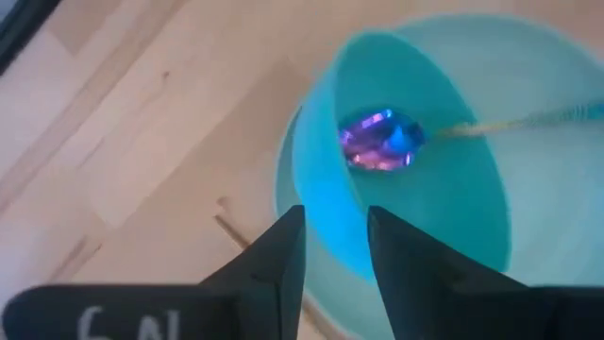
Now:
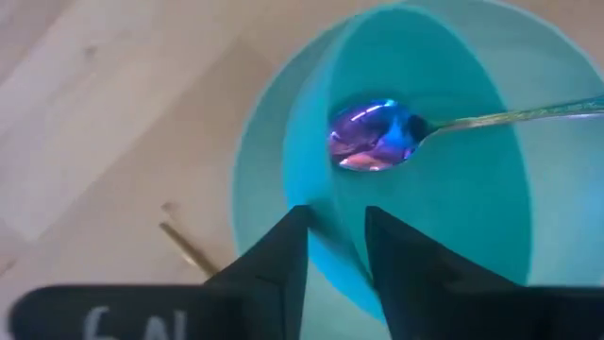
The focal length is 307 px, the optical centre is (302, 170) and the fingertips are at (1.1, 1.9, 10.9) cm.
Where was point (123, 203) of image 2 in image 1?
[185, 198]
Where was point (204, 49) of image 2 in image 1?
[253, 69]
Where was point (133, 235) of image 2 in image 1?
[192, 225]
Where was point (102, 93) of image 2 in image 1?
[173, 107]
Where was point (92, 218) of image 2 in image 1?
[161, 210]
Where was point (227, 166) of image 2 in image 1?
[271, 166]
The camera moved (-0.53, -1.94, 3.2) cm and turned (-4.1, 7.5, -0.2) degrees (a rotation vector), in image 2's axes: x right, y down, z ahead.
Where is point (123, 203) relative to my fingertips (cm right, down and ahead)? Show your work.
In image 1: (185, 198)
Lens distortion: small
Corrected for the turn = (185, 198) rotated by (4.1, -7.5, 0.2) degrees = (137, 176)
Parallax in y = 176 - 203 = -27 px
Pixels from centre = 176 - 170 = 6 px
Depth = (focal length * move down - pixels from centre * move ahead) / parallax = (307 * (-1.94) - 6 * 3.2) / (-27) = (-595.58 - 19.2) / (-27) = -614.78 / (-27) = 22.8 cm
Right of the camera = (x - centre x) * depth / focal length = (123 - 302) * 22.8 / 307 = -13.3 cm
Down from the camera = (y - centre y) * depth / focal length = (203 - 170) * 22.8 / 307 = 2.5 cm
From the fingertips = (right, down, depth) - fingertips = (-13.3, 2.5, 22.8) - (1.1, 1.9, 10.9) = (-14.4, 0.6, 11.9) cm
Between the fingers? no
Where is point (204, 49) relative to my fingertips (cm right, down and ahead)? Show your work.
In image 1: (253, 69)
Lens distortion: small
Corrected for the turn = (253, 69) rotated by (4.1, -7.5, 0.2) degrees = (209, 40)
Parallax in y = 40 - 49 = -9 px, too small to triangulate
Estimated depth: about 21.1 cm
Right of the camera = (x - centre x) * depth / focal length = (204 - 302) * 21.1 / 307 = -6.7 cm
Down from the camera = (y - centre y) * depth / focal length = (49 - 170) * 21.1 / 307 = -8.3 cm
From the fingertips = (right, down, depth) - fingertips = (-6.7, -8.3, 21.1) - (1.1, 1.9, 10.9) = (-7.8, -10.2, 10.2) cm
Between the fingers? no
